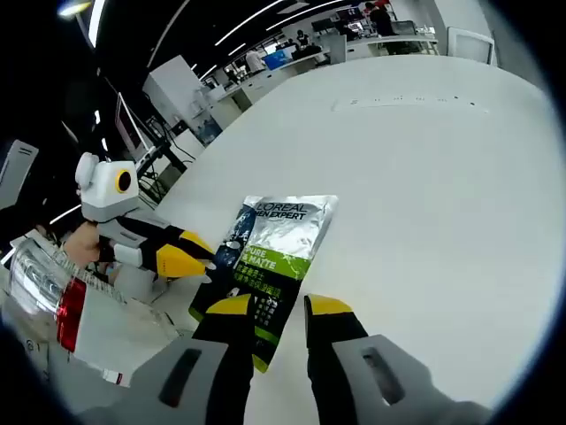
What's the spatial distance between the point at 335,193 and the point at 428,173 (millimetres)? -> 94 mm
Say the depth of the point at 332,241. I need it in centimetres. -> 14.2 cm
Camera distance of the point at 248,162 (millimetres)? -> 310 mm
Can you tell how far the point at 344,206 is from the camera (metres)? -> 0.157 m
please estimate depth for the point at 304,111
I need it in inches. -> 13.8 in
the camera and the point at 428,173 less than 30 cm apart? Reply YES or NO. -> YES
